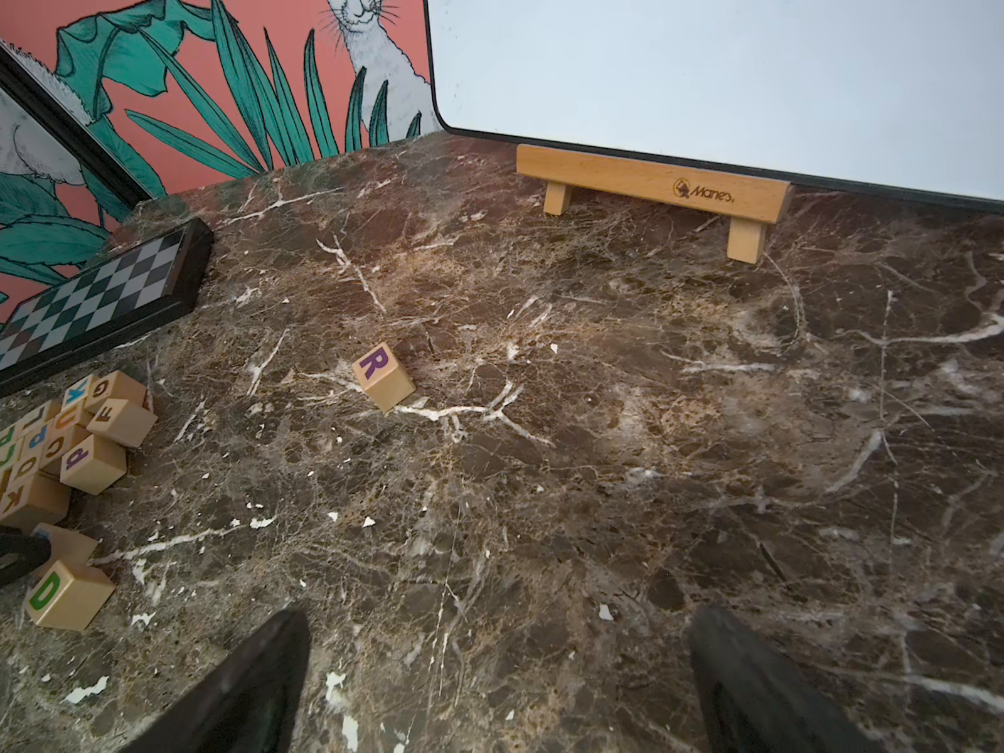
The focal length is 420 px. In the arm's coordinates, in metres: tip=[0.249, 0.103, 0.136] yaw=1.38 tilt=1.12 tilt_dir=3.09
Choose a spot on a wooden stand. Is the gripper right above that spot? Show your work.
Wooden stand: at (651, 186)
Where the gripper would land: (572, 677)
Error right in the image ≈ 0.087 m
Error up in the image ≈ 0.250 m
Image right, in the arm's axes = (cos(yaw), sin(yaw)) = (cos(1.38), sin(1.38)) = (0.190, 0.982)
Image up, in the arm's axes = (-sin(yaw), cos(yaw)) = (-0.982, 0.190)
Move = error right * image right + error up * image up = 0.087 * (0.190, 0.982) + 0.250 * (-0.982, 0.190) = (-0.229, 0.133) m
Goal = tip + move = (0.249, 0.103) + (-0.229, 0.133) = (0.020, 0.236) m
Distance to move = sqrt((-0.229)^2 + 0.133^2) = 0.265 m
Lined up (within 0.02 m)? 0.265 >= 0.02, so no
